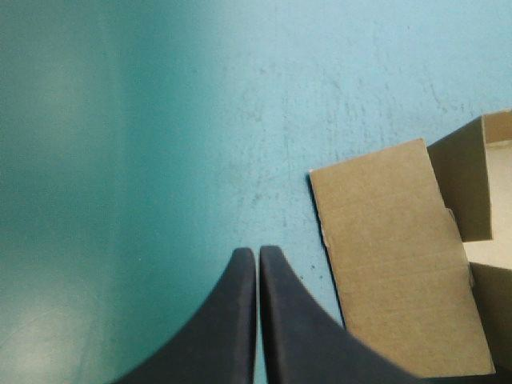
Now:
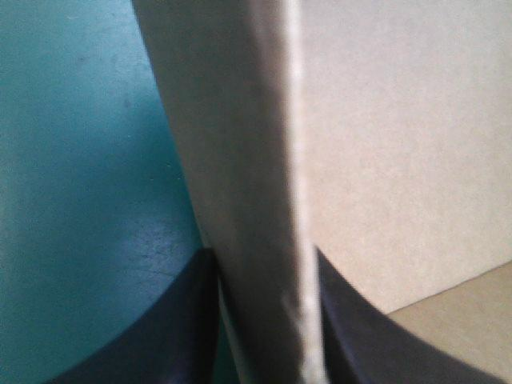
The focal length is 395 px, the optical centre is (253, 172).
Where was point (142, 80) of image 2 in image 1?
[295, 204]
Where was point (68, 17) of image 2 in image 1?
[252, 168]
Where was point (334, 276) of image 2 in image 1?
on the gripper
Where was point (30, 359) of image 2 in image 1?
out of view
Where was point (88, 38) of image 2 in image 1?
[263, 180]
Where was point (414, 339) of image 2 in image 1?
on the gripper
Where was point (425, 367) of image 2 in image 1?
on the gripper
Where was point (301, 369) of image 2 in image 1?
moved
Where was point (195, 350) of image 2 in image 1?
on the gripper
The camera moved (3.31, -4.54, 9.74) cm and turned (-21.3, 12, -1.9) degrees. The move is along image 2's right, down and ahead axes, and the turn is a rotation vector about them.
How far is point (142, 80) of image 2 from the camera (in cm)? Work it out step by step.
Same point in image 1: (295, 204)
Lens distortion: small
Corrected for the turn = (295, 204) rotated by (21.3, -12, 1.9) degrees = (212, 53)
Shift in x = 212 - 142 = 70 px
Pixels from centre = 212 - 253 = -41 px
Depth = (focal length * move right - pixels from centre * move ahead) / shift = (395 * 3.31 - (-41) * 9.74) / 70 = (1307.45 - (-399.34)) / 70 = 1706.79 / 70 = 24.4 cm
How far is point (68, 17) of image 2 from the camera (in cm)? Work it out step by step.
Same point in image 1: (252, 168)
Lens distortion: small
Corrected for the turn = (252, 168) rotated by (21.3, -12, 1.9) degrees = (166, 9)
Shift in x = 166 - 68 = 98 px
Pixels from centre = 166 - 253 = -87 px
Depth = (focal length * move right - pixels from centre * move ahead) / shift = (395 * 3.31 - (-87) * 9.74) / 98 = (1307.45 - (-847.38)) / 98 = 2154.83 / 98 = 22.0 cm
